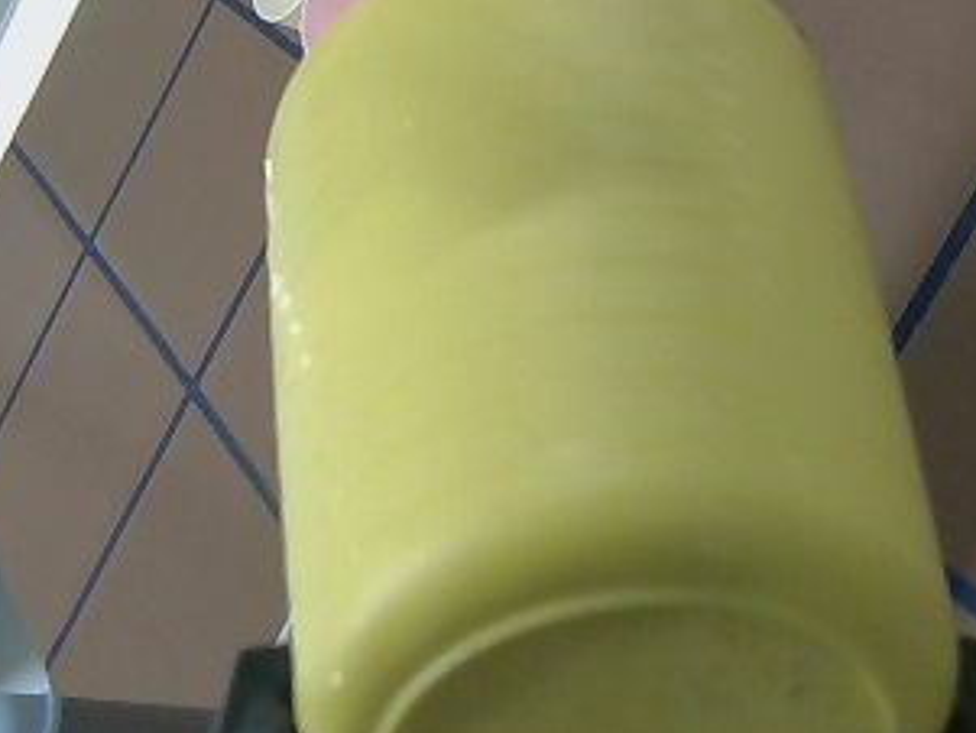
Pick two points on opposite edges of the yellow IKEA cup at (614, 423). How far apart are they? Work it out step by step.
True size ~ 6.0 cm
Opposite edges: (279, 446), (903, 404)
Size in pixels = sqrt((903 - 279)**2 + (446 - 404)**2) = 625 px
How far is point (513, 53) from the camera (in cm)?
15.8
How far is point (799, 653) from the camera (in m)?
0.124
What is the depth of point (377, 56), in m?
0.166
